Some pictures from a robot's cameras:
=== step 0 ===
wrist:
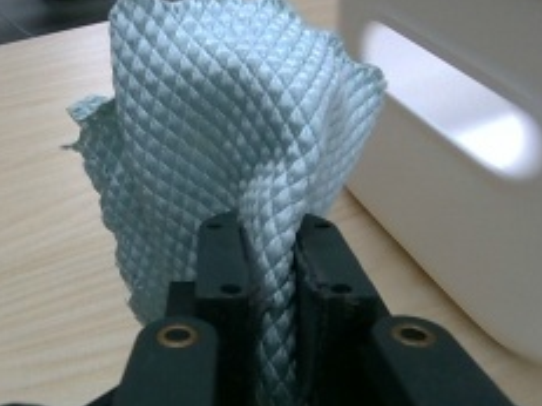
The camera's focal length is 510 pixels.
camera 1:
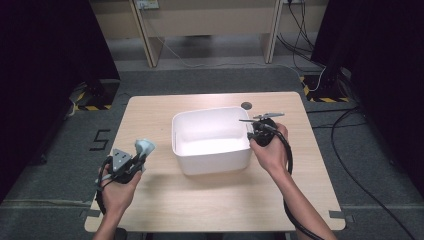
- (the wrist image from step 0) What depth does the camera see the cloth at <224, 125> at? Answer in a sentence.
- The cloth at <224, 125> has a depth from the camera of 10.2 centimeters.
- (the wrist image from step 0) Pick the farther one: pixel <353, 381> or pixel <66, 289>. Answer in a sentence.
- Comparing pixel <66, 289> and pixel <353, 381>, the more distant object is pixel <66, 289>.
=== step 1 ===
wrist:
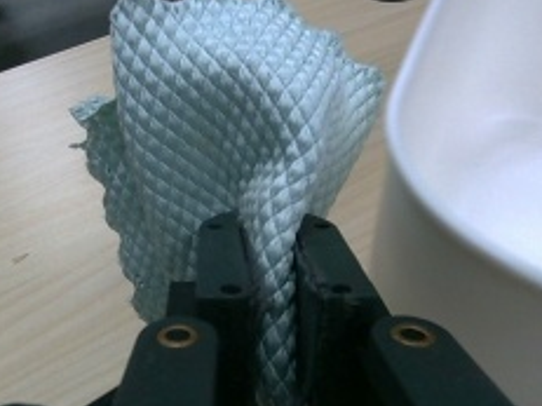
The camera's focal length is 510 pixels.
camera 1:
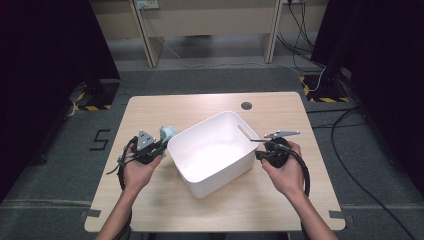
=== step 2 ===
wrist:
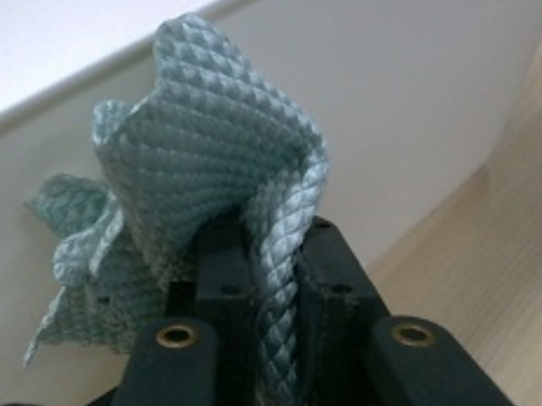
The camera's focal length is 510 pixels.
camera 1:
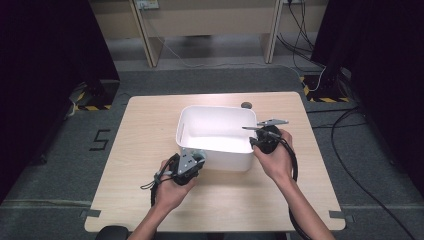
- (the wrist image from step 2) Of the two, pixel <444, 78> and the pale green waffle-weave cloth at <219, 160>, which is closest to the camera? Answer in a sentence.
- Weighing pixel <444, 78> against the pale green waffle-weave cloth at <219, 160> for camera distance, the nearer is the pale green waffle-weave cloth at <219, 160>.
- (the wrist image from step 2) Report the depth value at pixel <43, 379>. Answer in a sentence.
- Pixel <43, 379> is at a depth of 12.0 centimeters.
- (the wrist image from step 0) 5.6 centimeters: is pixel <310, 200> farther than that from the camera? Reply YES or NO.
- YES
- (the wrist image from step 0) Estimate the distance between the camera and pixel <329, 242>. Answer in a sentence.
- The camera sees pixel <329, 242> at a depth of 9.2 centimeters.
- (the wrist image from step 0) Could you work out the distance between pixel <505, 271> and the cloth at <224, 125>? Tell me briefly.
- Straight-line distance, pixel <505, 271> to the cloth at <224, 125>: 15.8 centimeters.
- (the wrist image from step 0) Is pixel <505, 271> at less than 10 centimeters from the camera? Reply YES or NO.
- NO
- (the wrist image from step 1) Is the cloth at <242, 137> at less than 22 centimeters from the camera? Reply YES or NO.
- YES
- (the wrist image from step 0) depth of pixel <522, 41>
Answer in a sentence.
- The camera sees pixel <522, 41> at a depth of 17.2 centimeters.
